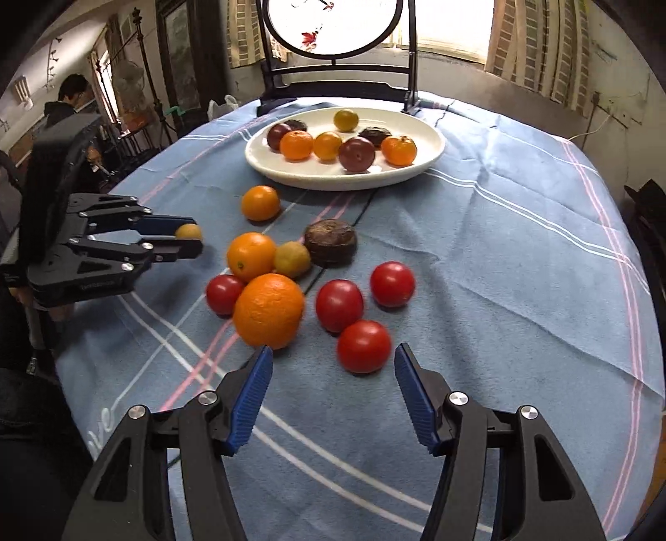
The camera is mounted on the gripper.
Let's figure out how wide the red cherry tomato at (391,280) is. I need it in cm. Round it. About 3cm.
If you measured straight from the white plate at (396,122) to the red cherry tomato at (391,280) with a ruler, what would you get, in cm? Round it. About 31cm.
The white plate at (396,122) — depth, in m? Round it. About 0.33m.
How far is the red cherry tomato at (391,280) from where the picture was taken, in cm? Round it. About 15cm.
